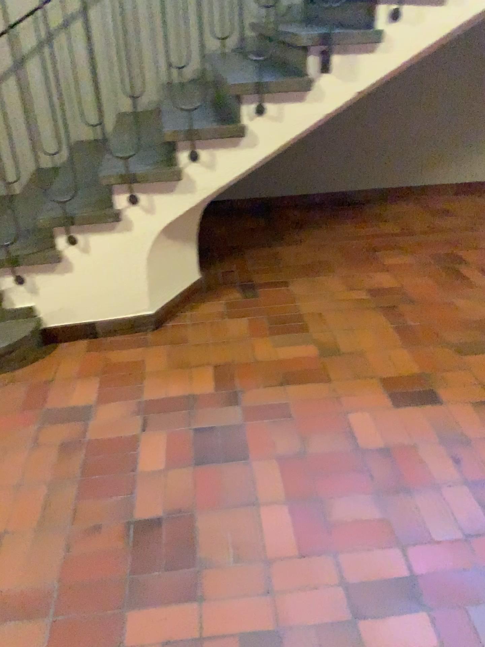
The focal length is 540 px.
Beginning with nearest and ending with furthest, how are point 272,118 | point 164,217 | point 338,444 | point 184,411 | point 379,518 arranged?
point 379,518 < point 338,444 < point 184,411 < point 272,118 < point 164,217

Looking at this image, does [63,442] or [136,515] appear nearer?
[136,515]

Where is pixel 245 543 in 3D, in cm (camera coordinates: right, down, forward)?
(1, 70, 164)

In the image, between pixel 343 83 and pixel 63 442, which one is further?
pixel 343 83

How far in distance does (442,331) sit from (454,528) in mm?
1186

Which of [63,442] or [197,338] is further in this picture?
[197,338]

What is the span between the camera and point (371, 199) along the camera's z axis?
4.35 metres

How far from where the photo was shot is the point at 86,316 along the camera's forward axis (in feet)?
8.80

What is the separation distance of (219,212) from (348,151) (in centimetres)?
112

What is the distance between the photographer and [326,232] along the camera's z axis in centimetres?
383

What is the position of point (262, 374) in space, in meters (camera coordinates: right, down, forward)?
(0.10, 0.26, 2.39)

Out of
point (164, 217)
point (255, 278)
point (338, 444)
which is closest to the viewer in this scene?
point (338, 444)

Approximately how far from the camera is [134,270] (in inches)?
102

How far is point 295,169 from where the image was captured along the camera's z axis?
4199mm

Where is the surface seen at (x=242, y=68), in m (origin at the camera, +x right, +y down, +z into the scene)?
(0.01, -1.26, 2.71)

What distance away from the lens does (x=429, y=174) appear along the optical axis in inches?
172

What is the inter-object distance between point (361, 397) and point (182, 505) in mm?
881

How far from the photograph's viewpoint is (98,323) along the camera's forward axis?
2.71 m

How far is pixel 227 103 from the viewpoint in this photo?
2.50 metres

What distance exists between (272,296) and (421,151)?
212 centimetres

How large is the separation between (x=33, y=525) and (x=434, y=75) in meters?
3.93

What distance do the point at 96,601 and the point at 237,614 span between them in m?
0.40

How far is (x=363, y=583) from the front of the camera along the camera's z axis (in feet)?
4.97
